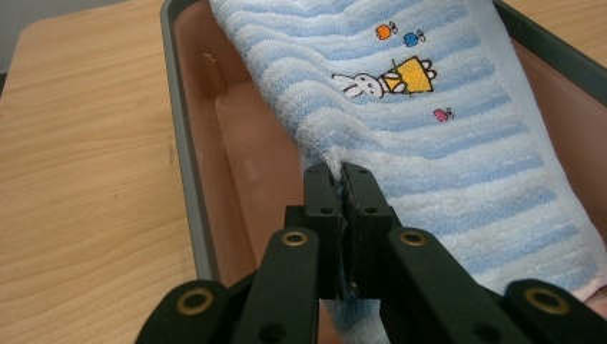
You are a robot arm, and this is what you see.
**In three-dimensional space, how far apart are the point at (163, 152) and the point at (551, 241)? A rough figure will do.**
26 cm

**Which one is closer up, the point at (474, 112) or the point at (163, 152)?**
the point at (474, 112)

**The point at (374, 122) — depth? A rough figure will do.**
17 cm

